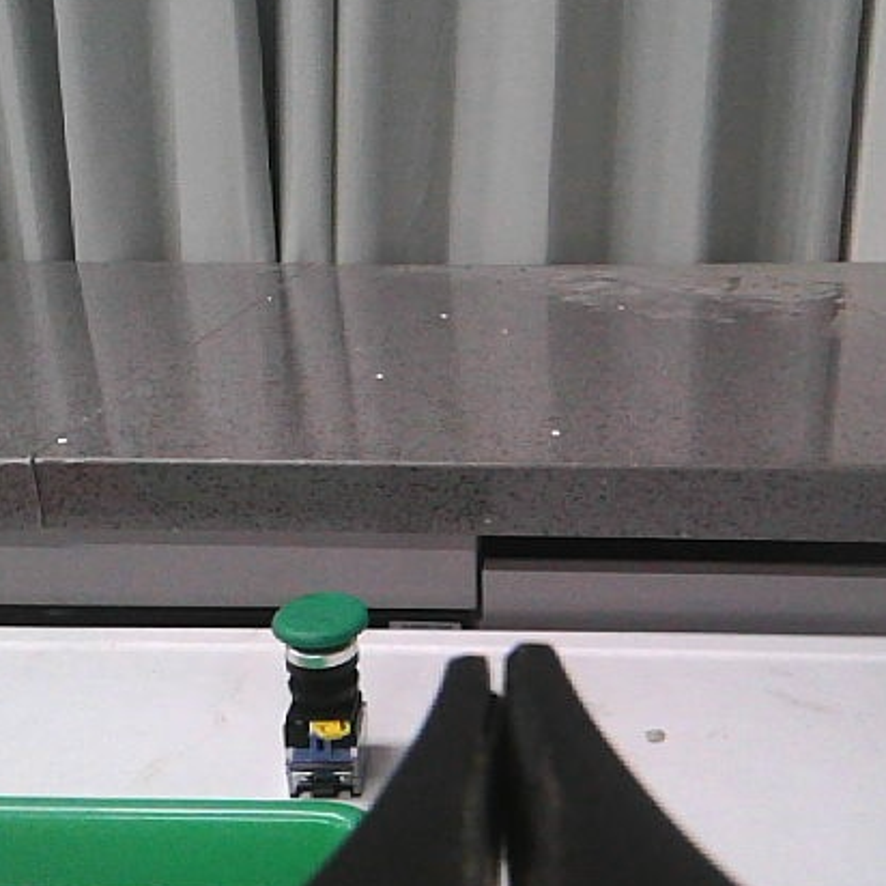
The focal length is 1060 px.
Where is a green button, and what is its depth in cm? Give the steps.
Position in the image: (317, 622)
Edges: (272, 621), (366, 621)
Span in pixels = 366 − 272 = 94 px
Actual span ≈ 3.8 cm
Depth = focal length × actual span / span in pixels = 1060 × 3.8 / 94 = 42.9 cm
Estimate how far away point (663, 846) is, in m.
0.076
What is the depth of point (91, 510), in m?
0.553
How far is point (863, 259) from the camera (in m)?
1.103
